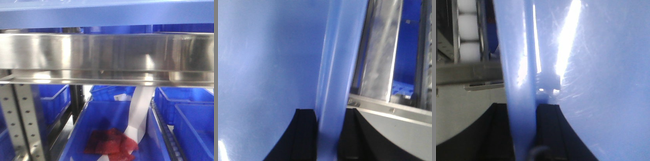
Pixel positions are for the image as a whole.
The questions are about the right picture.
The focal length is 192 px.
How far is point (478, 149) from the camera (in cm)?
6.7
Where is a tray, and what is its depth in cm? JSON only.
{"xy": [603, 69], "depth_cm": 15.0}
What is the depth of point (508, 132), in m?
0.09
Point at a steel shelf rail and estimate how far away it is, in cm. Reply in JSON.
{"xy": [448, 73], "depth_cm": 24.3}
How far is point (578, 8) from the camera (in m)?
0.13
